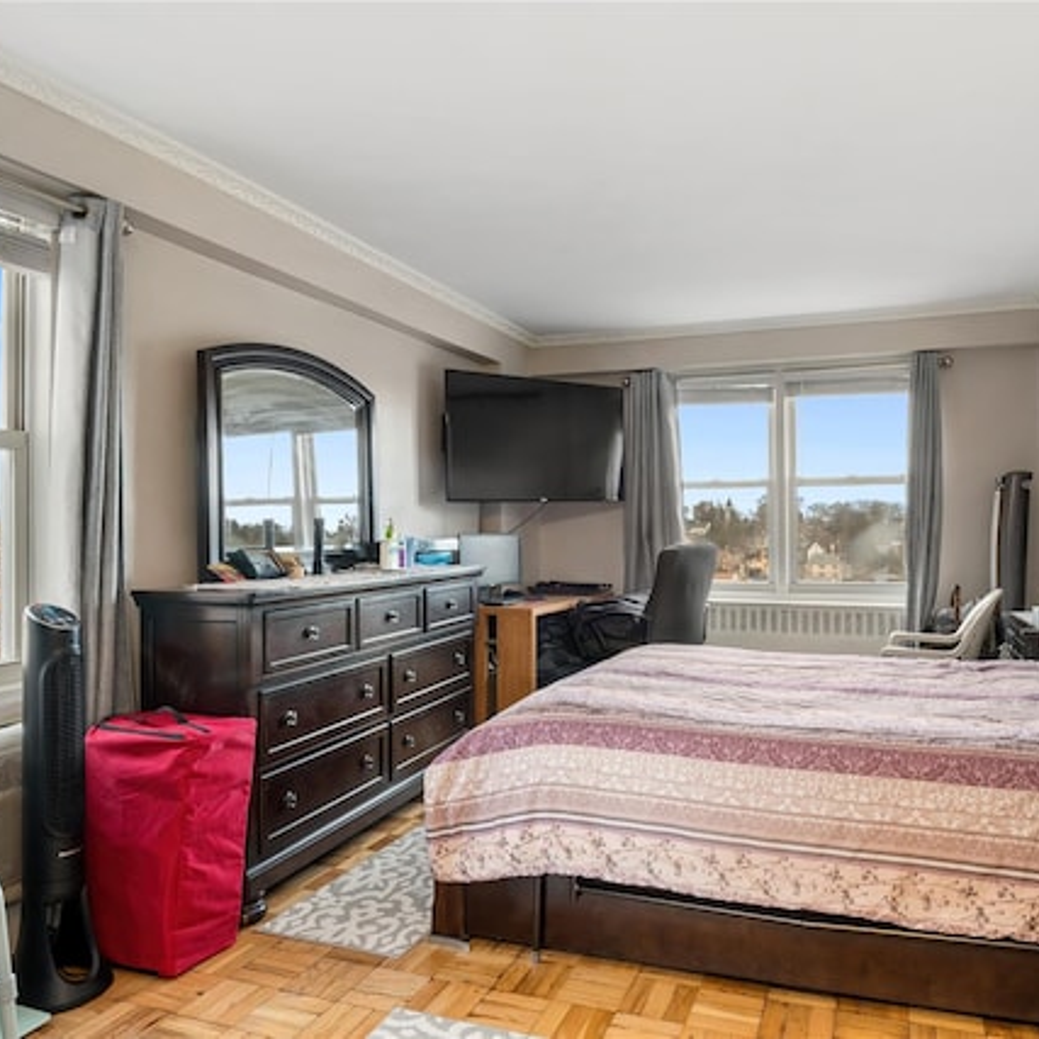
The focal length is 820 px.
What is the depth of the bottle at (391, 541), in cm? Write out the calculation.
Endpoints: (390, 517), (390, 570)
Actual size: about 24.8 cm
Apparent size = 570 - 517 = 53 px
Depth = focal length * actual size / apparent size = 820 * 24.8 / 53 = 383.7 cm
